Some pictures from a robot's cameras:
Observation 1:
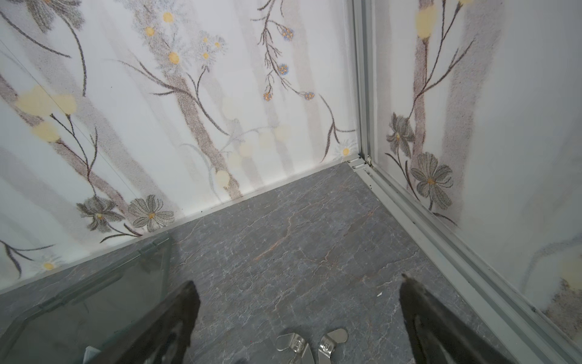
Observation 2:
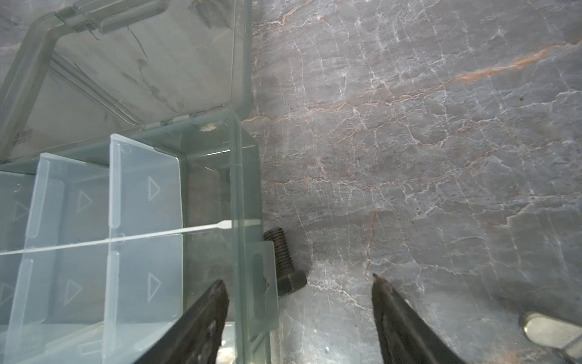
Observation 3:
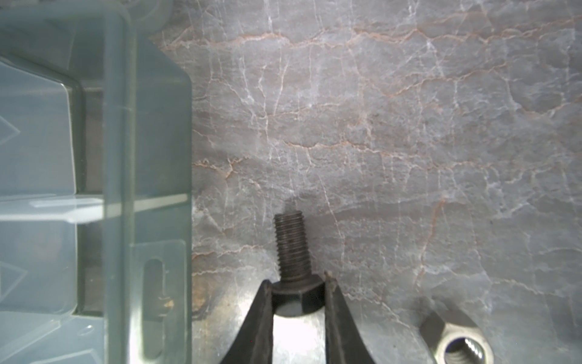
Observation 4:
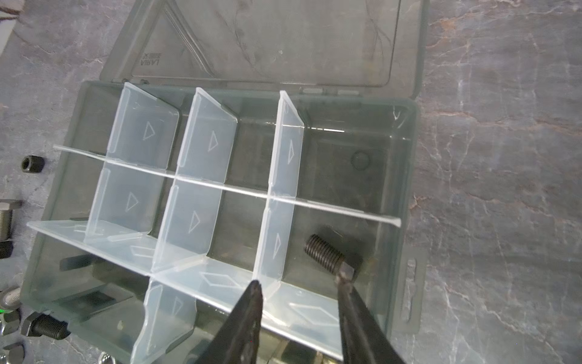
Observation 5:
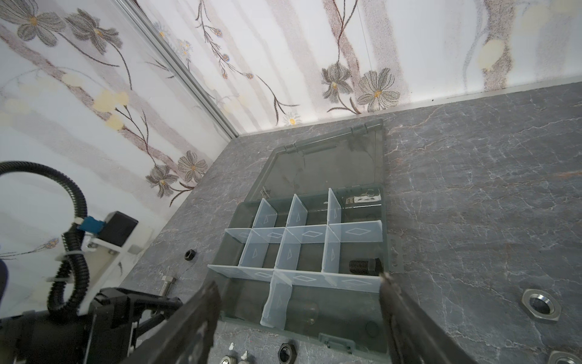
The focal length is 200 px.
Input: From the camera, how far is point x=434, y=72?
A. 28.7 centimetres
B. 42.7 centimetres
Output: B.
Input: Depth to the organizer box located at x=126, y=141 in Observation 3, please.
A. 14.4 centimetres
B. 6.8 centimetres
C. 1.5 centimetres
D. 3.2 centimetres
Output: B.
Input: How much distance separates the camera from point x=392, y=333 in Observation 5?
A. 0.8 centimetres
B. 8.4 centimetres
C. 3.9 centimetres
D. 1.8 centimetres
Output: B.
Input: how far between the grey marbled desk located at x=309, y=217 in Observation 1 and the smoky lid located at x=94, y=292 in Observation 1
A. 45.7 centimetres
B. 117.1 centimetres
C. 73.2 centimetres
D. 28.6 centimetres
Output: A.
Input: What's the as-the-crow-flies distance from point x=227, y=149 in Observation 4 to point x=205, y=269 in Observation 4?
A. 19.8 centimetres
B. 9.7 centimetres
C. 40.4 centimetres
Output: B.
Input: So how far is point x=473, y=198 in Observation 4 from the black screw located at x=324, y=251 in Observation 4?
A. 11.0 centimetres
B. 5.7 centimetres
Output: A.
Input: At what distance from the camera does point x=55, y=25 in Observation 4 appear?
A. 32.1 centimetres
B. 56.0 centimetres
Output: A.
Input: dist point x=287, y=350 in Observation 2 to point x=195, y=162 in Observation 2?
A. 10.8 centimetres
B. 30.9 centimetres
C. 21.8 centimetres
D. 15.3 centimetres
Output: D.
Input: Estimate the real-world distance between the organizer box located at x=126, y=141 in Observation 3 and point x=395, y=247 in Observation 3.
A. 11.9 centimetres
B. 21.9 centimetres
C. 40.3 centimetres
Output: A.
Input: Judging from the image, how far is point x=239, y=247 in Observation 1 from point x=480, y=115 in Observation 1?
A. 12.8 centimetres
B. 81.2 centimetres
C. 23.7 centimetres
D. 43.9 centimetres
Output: D.
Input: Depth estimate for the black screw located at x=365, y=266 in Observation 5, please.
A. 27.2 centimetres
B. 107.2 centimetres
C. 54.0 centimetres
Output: A.
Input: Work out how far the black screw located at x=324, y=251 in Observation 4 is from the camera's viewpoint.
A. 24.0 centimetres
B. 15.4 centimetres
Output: B.
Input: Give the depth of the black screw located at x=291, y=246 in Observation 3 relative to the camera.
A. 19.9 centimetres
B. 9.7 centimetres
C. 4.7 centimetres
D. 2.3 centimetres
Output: B.
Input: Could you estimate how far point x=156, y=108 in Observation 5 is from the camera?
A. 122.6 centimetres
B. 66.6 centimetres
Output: B.
